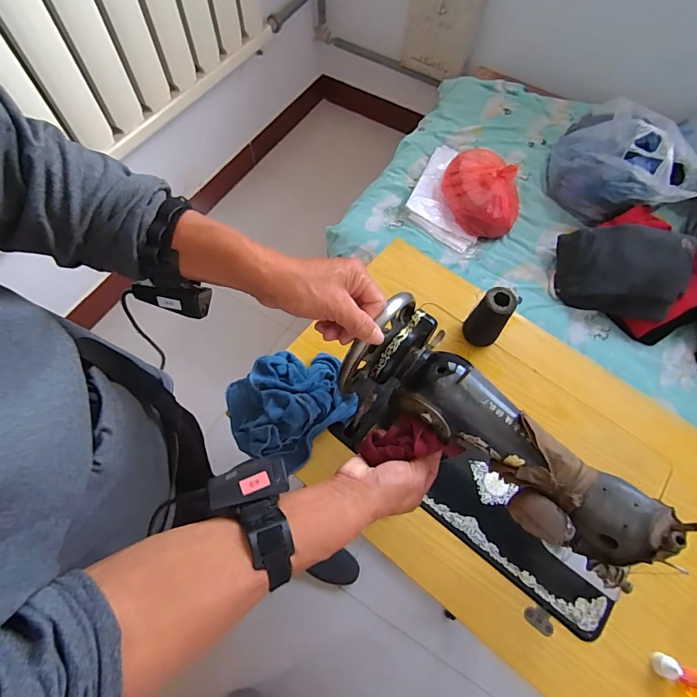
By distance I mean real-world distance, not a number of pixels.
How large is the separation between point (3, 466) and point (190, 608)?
0.517 feet

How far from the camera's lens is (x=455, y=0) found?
1.345 m

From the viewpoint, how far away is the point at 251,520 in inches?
13.50

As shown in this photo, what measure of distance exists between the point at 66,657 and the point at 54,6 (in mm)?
1223

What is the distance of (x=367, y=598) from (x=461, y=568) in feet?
2.552

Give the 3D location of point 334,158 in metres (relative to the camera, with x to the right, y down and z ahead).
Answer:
(-0.073, -0.965, 2.037)

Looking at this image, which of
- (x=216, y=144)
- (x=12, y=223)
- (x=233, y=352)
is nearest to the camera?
(x=12, y=223)

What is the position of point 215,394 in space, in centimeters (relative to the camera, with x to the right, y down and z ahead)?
(-46.5, 16.2, 140.3)

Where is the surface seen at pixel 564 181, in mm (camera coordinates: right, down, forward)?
(591, -456, 1095)

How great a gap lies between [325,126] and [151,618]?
7.146 ft

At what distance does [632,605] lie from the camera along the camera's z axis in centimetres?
49.1

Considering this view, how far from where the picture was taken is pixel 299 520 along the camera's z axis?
357 millimetres

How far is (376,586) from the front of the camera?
1170mm

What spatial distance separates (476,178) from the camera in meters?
1.037

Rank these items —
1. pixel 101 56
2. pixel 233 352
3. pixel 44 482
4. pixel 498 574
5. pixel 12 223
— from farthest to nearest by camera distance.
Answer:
1. pixel 233 352
2. pixel 101 56
3. pixel 498 574
4. pixel 12 223
5. pixel 44 482

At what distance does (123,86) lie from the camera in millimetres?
1036

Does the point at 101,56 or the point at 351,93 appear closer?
the point at 101,56

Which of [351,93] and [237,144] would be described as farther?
[351,93]

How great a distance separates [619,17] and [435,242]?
105.2cm

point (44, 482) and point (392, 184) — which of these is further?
point (392, 184)

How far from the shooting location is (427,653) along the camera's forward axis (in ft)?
3.556

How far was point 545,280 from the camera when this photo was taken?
1039mm

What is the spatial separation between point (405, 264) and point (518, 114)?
968 mm
